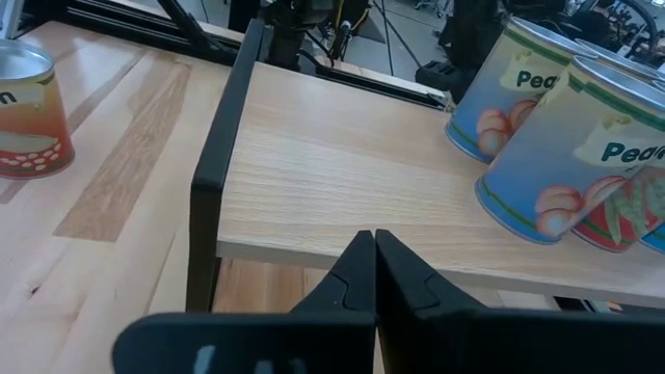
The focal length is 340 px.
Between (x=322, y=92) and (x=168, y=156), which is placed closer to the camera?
(x=322, y=92)

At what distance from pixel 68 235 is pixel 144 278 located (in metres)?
0.076

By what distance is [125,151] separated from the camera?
0.363 meters

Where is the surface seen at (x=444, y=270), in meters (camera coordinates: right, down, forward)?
(0.056, 0.043, 0.171)

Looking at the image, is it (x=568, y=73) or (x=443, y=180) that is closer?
(x=568, y=73)

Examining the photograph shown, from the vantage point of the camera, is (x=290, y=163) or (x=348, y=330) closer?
(x=348, y=330)

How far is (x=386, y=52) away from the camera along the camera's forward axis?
3269 millimetres

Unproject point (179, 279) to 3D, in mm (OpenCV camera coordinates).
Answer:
(-128, 76, 275)

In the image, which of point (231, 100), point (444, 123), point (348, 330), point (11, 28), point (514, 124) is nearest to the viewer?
point (348, 330)

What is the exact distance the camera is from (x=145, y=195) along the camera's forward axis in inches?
12.90

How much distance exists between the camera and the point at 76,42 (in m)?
0.494

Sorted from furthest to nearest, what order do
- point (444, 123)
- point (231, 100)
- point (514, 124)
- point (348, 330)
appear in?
point (444, 123), point (514, 124), point (231, 100), point (348, 330)

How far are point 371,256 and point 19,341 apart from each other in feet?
0.851

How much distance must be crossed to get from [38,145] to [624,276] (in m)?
0.464

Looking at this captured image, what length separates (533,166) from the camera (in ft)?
0.665

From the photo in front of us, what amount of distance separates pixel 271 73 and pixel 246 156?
0.119 metres

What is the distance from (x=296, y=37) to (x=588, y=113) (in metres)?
0.499

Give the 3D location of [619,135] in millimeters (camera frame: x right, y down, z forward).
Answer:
(146, -27, 171)

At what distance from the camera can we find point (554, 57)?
0.228m

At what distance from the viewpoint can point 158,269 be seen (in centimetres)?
27.6

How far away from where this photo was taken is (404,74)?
2981 millimetres

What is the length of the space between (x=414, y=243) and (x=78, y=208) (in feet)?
0.965

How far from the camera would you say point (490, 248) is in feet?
0.638
